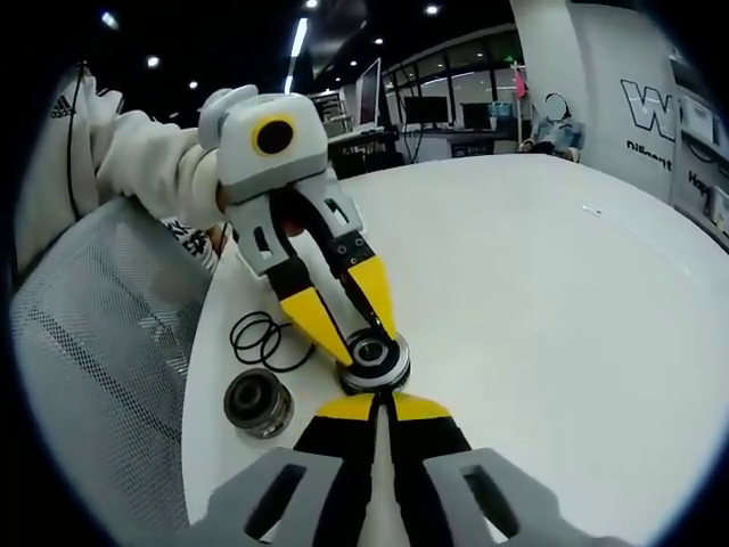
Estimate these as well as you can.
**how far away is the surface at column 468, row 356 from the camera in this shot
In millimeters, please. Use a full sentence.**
The distance between the lens and the surface at column 468, row 356 is 135 mm.

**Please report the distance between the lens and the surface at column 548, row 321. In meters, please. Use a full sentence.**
From the lens, the surface at column 548, row 321 is about 0.139 m away.

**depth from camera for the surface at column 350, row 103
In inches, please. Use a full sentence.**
The depth of the surface at column 350, row 103 is 172.5 in.

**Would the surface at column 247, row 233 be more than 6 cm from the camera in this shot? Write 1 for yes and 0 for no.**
1

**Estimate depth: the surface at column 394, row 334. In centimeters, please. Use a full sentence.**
Seen from the camera, the surface at column 394, row 334 lies at a depth of 12.9 cm.

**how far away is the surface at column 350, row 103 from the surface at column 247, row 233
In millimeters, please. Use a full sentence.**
distance from the surface at column 247, row 233 to the surface at column 350, row 103 is roughly 5819 mm

